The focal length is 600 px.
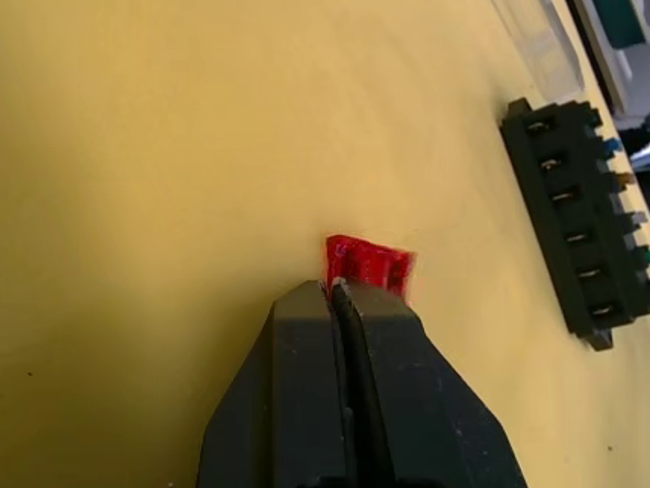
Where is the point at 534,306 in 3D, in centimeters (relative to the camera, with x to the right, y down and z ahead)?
(7.5, 2.3, 22.1)

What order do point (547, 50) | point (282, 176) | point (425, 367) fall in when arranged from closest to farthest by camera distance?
point (425, 367)
point (282, 176)
point (547, 50)

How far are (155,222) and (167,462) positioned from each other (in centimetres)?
3.4

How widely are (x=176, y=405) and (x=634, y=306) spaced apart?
8.54 inches

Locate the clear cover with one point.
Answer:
(529, 12)

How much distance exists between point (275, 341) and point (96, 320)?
0.90 inches

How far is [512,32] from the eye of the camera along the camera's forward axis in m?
0.331

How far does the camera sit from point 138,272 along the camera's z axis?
0.262ft

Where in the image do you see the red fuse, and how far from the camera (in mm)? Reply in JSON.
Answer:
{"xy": [370, 264], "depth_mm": 119}

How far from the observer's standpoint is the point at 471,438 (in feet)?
0.211

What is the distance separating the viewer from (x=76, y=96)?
0.262 ft

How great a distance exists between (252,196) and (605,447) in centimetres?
21.3

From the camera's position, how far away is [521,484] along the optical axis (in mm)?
62

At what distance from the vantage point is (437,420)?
6.5 centimetres

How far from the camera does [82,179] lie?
0.253 ft

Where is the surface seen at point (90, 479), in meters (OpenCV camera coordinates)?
(-0.028, 0.028, 0.067)

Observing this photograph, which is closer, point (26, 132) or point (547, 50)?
point (26, 132)

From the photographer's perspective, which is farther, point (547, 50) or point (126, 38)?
point (547, 50)

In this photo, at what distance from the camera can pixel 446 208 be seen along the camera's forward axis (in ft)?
0.575
